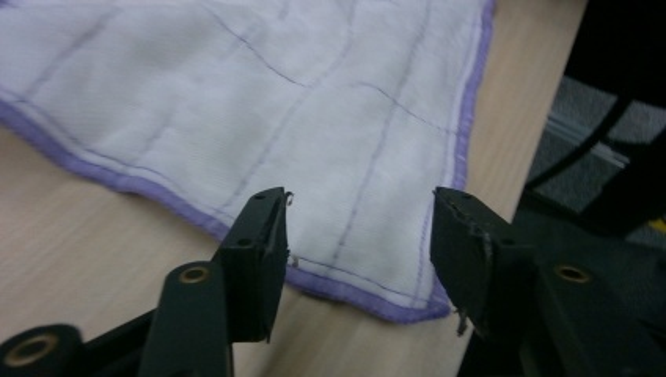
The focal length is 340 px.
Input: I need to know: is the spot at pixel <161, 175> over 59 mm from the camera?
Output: Yes
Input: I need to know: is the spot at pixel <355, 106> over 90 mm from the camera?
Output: Yes
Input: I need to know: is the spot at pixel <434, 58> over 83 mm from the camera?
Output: Yes
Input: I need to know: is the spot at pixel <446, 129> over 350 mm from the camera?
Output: No
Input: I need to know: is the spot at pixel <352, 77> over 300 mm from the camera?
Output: No
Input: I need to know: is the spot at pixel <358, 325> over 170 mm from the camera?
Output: No
